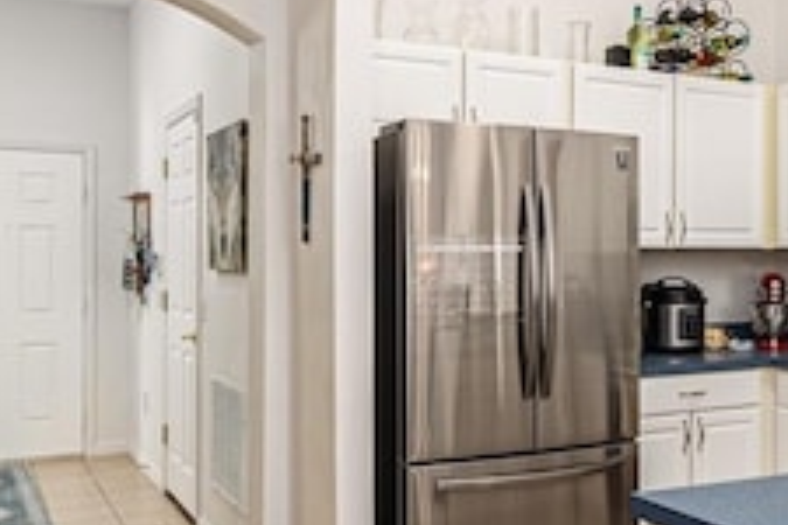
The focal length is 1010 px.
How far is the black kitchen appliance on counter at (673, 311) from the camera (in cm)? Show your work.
Edge pixels: (673, 276), (673, 355)
Actual span ~ 34.4 cm
Span in pixels = 355 - 276 = 79 px
Depth = focal length * actual span / span in pixels = 1010 * 34.4 / 79 = 439.8 cm
